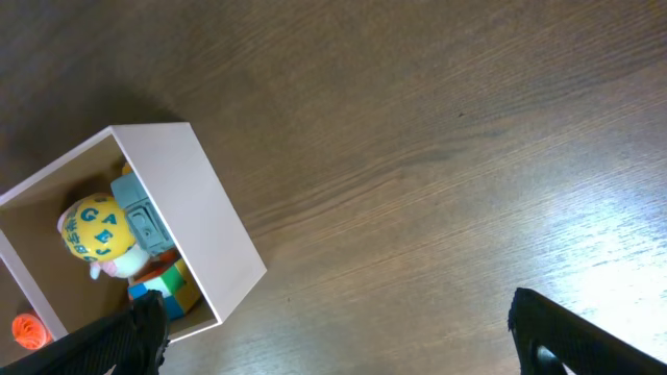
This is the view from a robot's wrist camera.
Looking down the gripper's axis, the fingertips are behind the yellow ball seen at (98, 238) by 7.7in.
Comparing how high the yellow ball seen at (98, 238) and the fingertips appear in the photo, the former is higher.
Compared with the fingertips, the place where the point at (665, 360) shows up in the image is lower.
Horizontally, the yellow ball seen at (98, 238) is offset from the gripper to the left.
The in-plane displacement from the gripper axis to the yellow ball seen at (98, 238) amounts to 8.7in to the left and 4.2in down.
